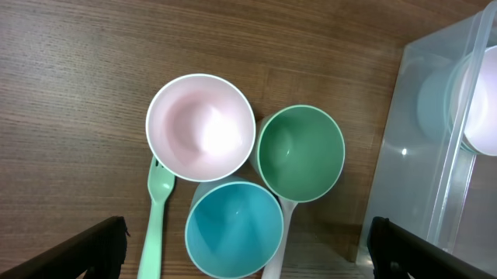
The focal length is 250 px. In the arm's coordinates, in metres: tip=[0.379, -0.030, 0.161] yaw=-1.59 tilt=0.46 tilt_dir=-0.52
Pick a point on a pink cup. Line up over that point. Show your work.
Pink cup: pixel (200, 121)
Where the gripper would land: (218, 179)
Gap right in the image: about -0.009 m
Gap up in the image: about 0.043 m
Image right, in the arm's axes = (cos(yaw), sin(yaw)) = (cos(-1.59), sin(-1.59)) = (-0.019, -1.000)
Image up, in the arm's axes = (-sin(yaw), cos(yaw)) = (1.000, -0.019)
Move = gap right * image right + gap up * image up = -0.009 * (-0.019, -1.000) + 0.043 * (1.000, -0.019) = (0.043, 0.008) m
Goal = tip + move = (0.379, -0.030) + (0.043, 0.008) = (0.422, -0.022) m
Distance to move = sqrt(0.043^2 + 0.008^2) = 0.044 m
Already lined up (within 0.02 m)? 0.044 >= 0.02, so no
